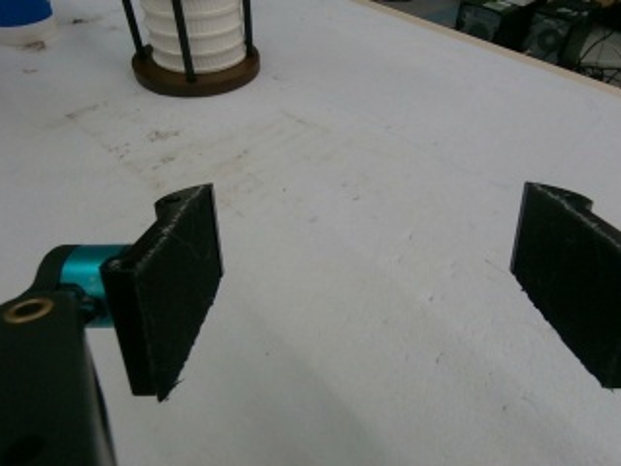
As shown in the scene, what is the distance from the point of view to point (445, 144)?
301mm

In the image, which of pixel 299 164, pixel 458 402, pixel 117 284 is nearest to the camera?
pixel 117 284

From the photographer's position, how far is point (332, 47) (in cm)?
41.9

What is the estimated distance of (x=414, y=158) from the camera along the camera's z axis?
0.29 metres

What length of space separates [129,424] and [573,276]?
0.526ft

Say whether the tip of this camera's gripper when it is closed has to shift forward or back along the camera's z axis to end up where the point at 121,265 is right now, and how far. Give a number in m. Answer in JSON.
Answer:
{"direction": "back", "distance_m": 0.037}

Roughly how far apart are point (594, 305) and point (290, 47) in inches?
15.72

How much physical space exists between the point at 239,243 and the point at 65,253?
14.1cm

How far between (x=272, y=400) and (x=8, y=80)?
0.35m

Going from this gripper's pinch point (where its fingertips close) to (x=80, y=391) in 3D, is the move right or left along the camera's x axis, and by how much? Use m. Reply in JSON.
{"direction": "left", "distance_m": 0.044}

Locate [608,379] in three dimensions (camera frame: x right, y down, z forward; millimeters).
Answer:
(55, 27, 75)

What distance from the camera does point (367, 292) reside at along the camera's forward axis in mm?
208

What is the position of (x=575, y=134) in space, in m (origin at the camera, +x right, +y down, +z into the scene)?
(0.205, -0.076, 0.313)

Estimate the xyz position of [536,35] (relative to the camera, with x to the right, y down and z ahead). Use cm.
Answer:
(85.8, -74.8, 154.1)

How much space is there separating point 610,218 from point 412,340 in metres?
0.16

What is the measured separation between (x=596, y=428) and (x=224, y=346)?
6.17 inches

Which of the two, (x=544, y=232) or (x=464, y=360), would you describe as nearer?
(x=544, y=232)

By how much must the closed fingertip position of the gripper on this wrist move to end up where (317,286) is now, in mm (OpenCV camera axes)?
(-11, 20, 99)

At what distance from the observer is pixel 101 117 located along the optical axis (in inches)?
12.57

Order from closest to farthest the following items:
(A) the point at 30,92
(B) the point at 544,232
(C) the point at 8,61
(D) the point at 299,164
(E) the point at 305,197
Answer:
(B) the point at 544,232 → (E) the point at 305,197 → (D) the point at 299,164 → (A) the point at 30,92 → (C) the point at 8,61

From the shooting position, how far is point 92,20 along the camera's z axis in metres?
0.45

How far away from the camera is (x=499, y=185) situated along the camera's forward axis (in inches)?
10.55

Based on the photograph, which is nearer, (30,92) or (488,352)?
(488,352)

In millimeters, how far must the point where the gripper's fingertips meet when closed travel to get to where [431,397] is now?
92

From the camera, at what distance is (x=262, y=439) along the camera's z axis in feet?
0.52

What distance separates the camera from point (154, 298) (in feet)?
0.26

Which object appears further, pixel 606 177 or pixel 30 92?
pixel 30 92
